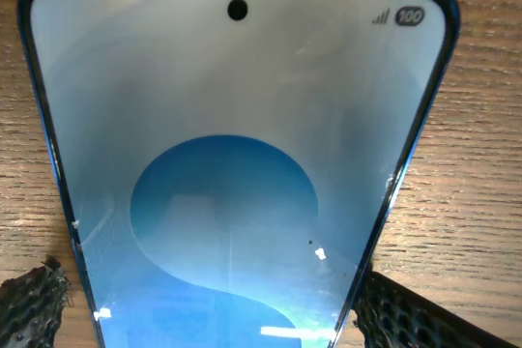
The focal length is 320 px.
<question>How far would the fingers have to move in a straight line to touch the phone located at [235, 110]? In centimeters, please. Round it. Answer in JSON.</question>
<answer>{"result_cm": 6}</answer>
